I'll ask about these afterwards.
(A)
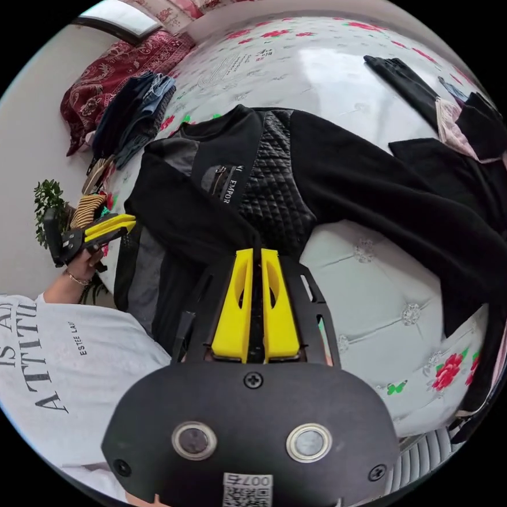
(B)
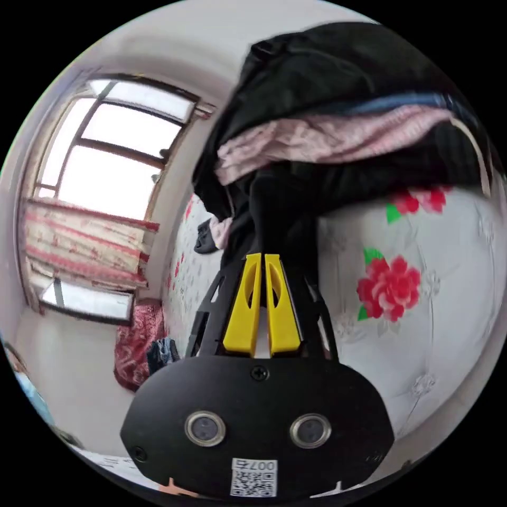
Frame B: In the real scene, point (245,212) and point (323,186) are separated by 210 millimetres, point to point.
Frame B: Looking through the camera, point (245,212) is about 361 millimetres away.
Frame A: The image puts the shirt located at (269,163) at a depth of 238 millimetres.
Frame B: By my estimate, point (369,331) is 137 millimetres from the camera.
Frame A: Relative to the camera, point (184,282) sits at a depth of 293 millimetres.
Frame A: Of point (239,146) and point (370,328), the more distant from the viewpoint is point (239,146).
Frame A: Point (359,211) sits 181 millimetres from the camera.
